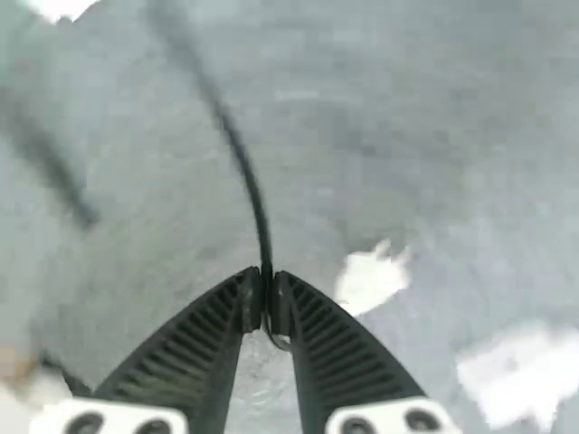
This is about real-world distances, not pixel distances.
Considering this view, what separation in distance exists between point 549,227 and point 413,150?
8.1 centimetres

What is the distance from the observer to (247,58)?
14.6 cm

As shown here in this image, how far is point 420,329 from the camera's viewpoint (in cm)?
20.5

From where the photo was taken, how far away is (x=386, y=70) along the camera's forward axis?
0.15 meters

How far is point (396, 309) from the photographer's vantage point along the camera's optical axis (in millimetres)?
198

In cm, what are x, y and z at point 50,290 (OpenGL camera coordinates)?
(-10.3, -3.1, -17.0)

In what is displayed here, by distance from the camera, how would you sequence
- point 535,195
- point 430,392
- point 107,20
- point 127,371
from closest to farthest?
point 127,371, point 107,20, point 535,195, point 430,392

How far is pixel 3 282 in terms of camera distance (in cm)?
16.6

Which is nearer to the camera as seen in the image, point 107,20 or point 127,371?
point 127,371

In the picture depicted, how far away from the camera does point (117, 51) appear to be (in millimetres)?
140

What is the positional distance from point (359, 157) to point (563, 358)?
0.502 feet

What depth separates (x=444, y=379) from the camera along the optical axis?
0.719ft

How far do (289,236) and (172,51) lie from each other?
84mm

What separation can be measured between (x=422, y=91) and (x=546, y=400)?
0.557 feet

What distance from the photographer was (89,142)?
0.15m

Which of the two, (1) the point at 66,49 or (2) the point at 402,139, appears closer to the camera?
(1) the point at 66,49

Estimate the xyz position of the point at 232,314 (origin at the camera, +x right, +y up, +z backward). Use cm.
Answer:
(-1.7, -2.5, -10.6)

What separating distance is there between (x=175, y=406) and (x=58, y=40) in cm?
12.6

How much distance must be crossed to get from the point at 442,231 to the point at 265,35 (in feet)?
0.37

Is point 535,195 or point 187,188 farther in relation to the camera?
point 535,195

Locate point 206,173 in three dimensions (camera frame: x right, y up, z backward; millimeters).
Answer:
(-36, 17, -161)

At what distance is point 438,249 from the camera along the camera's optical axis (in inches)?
7.43

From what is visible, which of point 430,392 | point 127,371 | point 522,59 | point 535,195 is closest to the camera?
point 127,371
